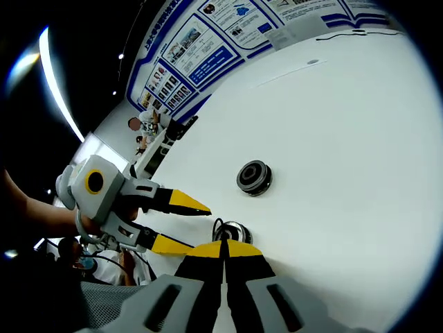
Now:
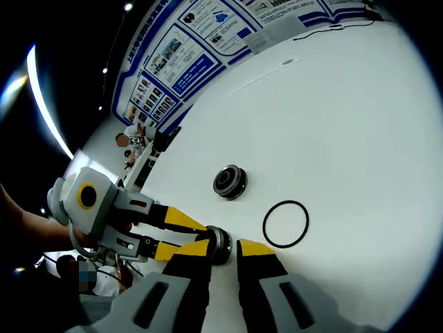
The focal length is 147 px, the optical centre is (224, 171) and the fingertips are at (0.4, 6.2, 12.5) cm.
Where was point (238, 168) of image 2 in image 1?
[264, 165]
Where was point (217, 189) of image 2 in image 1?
[240, 184]
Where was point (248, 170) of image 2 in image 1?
[272, 167]
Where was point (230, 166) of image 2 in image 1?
[256, 161]
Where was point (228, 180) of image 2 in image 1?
[254, 176]
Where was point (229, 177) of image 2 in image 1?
[255, 173]
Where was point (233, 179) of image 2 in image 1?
[259, 175]
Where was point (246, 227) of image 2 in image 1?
[270, 225]
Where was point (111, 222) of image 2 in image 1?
[116, 210]
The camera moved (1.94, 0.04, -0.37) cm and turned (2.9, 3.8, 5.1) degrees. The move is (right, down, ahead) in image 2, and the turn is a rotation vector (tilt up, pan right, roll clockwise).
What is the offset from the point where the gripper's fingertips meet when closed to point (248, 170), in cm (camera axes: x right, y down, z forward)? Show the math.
Match in image 1: (272, 167)
Lens distortion: too large to triangulate
Depth by eye ≈ 18.8 cm
Right of the camera = (x − centre x) × depth / focal length = (248 − 224) × 18.8 / 147 = 3.1 cm
Down from the camera = (y − centre y) × depth / focal length = (170 − 171) × 18.8 / 147 = -0.1 cm
Offset = (right, down, depth) − fingertips = (3.1, -0.1, 18.8) − (0.4, 6.2, 12.5) = (2.7, -6.3, 6.3) cm
Would closing now pinch that exact spot? no
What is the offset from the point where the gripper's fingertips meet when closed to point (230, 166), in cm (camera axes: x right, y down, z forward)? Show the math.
Match in image 1: (256, 161)
Lens distortion: small
Without the rotation = (256, 161) rotated by (-2.9, -3.8, -5.1) degrees = (245, 166)
Parallax in x = 245 − 230 = 15 px
Pixels from centre = 245 − 224 = 21 px
Depth = (focal length × move right − pixels from centre × move ahead) / parallax = (147 × 1.94 − 21 × (-0.37)) / 15 = (285.18 − (-7.77)) / 15 = 292.95 / 15 = 19.5 cm
Right of the camera ≈ 0.9 cm
Down from the camera ≈ -0.8 cm
Offset = (right, down, depth) − fingertips = (0.9, -0.8, 19.5) − (0.4, 6.2, 12.5) = (0.5, -7.0, 7.0) cm
Would closing now pinch that exact spot? no
